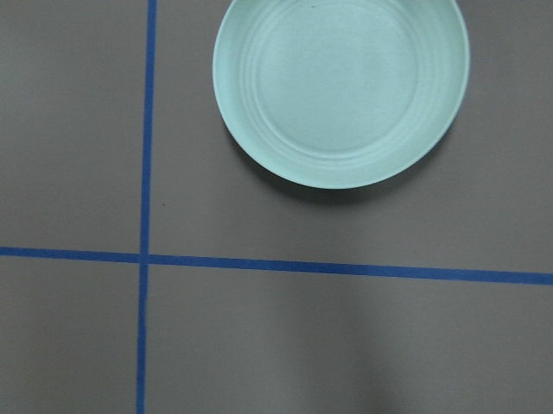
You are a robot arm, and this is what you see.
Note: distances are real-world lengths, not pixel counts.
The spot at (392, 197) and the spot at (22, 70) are 438 millimeters apart.
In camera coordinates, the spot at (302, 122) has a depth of 389 millimeters.
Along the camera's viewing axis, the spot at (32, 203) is 452 millimeters out.
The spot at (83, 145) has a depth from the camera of 441 millimeters.
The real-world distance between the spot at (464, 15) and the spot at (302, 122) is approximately 178 millimeters.
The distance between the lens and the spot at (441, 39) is 357 millimeters.
